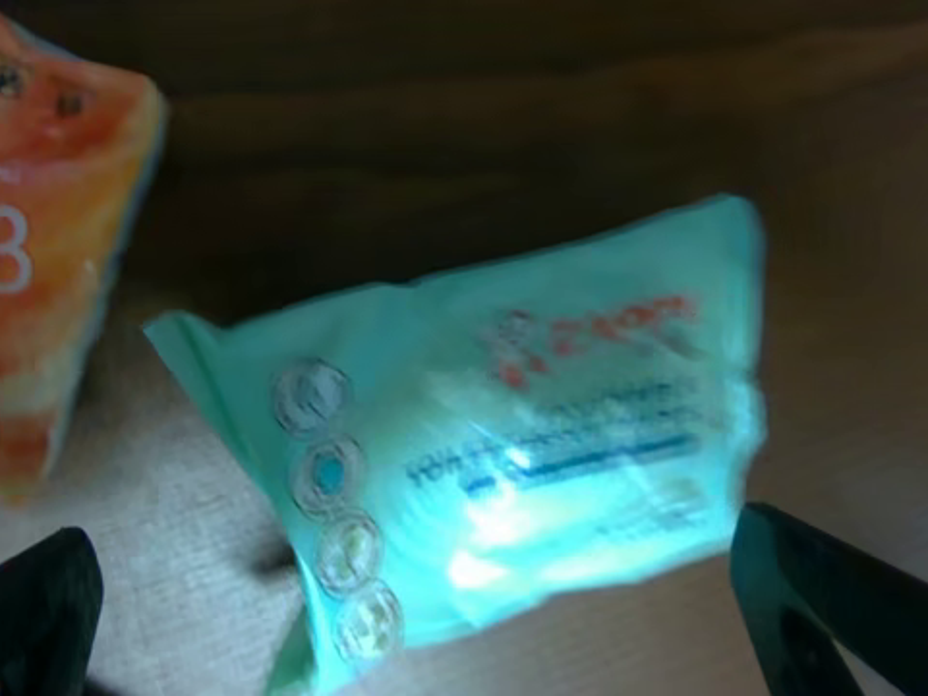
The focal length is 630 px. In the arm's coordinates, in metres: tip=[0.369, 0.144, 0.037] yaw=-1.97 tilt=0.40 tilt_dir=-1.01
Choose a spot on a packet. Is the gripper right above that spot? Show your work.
Packet: at (486, 422)
Going straight down, the gripper lands at: (372, 522)
Offset right in the picture ≈ 0.022 m
Offset up in the picture ≈ 0.018 m
Picture right, in the arm's axes = (cos(yaw), sin(yaw)) = (cos(-1.97), sin(-1.97)) = (-0.389, -0.921)
Picture up, in the arm's axes = (-sin(yaw), cos(yaw)) = (0.921, -0.389)
Move = offset right × picture right + offset up × picture up = 0.022 × (-0.389, -0.921) + 0.018 × (0.921, -0.389) = (0.008, -0.027) m
New position = tip + move = (0.369, 0.144) + (0.008, -0.027) = (0.377, 0.117) m
Length of the move = √(0.008² + (-0.027)²) = 0.028 m
Lined up (within 0.02 m)? 0.028 ≥ 0.02, so no
